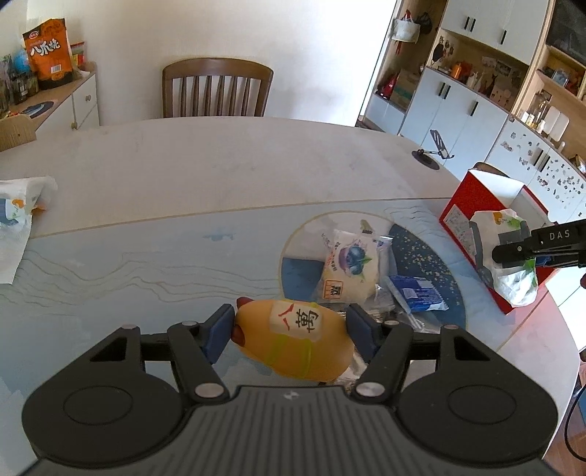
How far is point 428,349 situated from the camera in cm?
8.5

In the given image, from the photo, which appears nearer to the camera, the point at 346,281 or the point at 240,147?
the point at 346,281

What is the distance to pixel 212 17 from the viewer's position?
760 millimetres

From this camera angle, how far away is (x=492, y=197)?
31.8 centimetres

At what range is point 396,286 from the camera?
0.846 ft

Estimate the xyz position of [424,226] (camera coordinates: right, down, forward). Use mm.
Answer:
(218, -29, 405)

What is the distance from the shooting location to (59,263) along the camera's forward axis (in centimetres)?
21.9

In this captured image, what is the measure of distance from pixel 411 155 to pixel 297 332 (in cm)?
62.8

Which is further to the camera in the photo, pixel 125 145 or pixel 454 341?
pixel 125 145

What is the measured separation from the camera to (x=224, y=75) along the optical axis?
0.94 metres

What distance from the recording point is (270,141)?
0.48 metres

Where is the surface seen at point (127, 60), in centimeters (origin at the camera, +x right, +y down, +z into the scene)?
(-63.7, -72.4, 75.3)

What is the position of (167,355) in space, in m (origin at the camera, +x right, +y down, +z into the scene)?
(-0.045, 0.041, 0.089)

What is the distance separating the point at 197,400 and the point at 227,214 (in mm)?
285

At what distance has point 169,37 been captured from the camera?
75.8cm

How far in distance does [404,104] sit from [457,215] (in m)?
2.55

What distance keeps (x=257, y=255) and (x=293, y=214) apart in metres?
0.09

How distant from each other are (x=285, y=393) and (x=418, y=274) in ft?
1.03

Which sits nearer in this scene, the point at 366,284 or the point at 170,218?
the point at 366,284

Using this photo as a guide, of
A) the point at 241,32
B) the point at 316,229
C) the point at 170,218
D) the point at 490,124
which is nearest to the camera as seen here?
the point at 170,218

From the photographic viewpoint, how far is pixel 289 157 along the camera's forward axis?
451 mm

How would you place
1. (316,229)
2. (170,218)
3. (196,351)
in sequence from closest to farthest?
(196,351) → (170,218) → (316,229)

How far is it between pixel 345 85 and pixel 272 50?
42.3 centimetres
